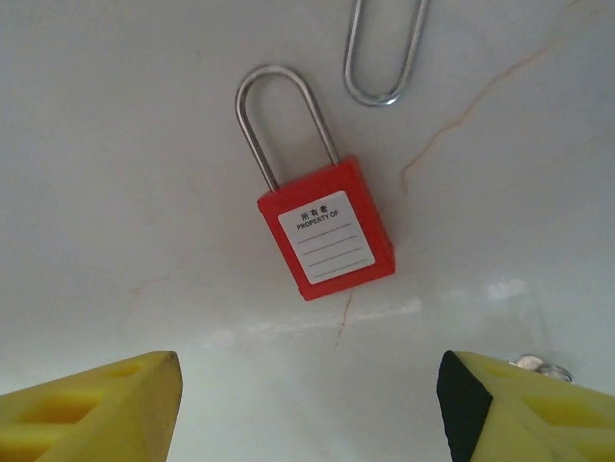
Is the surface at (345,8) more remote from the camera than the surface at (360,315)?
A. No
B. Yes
A. No
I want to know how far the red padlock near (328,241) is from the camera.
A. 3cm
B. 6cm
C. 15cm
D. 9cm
C. 15cm
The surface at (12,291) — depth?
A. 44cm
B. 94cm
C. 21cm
C. 21cm
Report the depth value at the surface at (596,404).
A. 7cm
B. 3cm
A. 7cm
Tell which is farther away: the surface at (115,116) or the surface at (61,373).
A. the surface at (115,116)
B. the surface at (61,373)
B. the surface at (61,373)
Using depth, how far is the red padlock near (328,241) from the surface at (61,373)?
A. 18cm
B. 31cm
A. 18cm
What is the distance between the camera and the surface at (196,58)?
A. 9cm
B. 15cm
B. 15cm
